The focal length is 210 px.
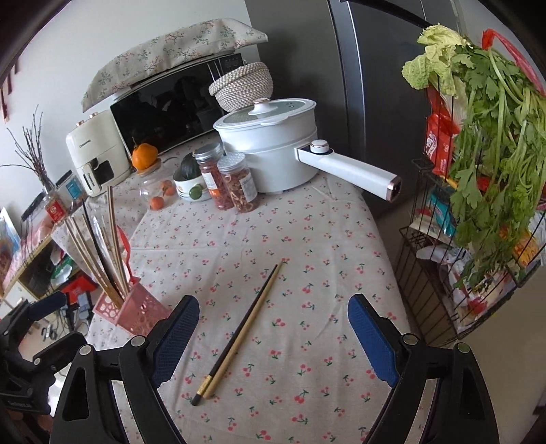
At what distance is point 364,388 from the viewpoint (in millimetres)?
178

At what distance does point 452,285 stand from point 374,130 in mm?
439

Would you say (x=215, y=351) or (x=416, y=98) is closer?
(x=215, y=351)

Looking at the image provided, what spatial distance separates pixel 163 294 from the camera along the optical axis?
1.110ft

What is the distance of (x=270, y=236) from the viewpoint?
386 millimetres

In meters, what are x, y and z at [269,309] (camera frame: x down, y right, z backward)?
(0.097, -0.008, -0.285)

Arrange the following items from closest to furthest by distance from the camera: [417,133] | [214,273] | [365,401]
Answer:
1. [365,401]
2. [214,273]
3. [417,133]

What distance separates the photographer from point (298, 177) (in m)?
0.440

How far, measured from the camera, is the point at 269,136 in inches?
14.16

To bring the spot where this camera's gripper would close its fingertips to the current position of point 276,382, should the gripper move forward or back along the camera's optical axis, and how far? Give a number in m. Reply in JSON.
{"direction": "forward", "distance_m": 0.080}

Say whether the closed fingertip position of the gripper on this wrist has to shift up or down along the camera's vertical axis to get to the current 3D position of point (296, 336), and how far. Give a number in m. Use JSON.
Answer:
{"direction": "down", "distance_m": 0.086}

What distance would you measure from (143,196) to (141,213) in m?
0.204

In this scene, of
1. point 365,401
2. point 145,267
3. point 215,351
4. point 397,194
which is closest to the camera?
point 365,401

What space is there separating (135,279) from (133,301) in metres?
0.030

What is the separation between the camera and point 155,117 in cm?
49.2

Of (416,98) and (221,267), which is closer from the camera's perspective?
(221,267)

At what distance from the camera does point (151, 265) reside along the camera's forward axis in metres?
0.394

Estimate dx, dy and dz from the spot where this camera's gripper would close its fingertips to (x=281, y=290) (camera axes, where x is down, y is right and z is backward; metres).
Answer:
(0.037, 0.008, -0.175)

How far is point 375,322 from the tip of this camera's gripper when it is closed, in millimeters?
64

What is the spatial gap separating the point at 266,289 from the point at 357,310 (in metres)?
0.214

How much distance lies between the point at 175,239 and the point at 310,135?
370mm

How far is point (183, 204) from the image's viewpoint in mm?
532

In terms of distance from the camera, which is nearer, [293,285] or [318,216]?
[293,285]

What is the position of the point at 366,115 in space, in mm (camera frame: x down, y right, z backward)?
(-325, 238, -441)

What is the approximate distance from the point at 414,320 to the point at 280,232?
0.446 metres

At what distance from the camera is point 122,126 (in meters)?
0.449

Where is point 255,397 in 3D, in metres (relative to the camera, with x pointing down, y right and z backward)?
(0.186, -0.023, -0.198)
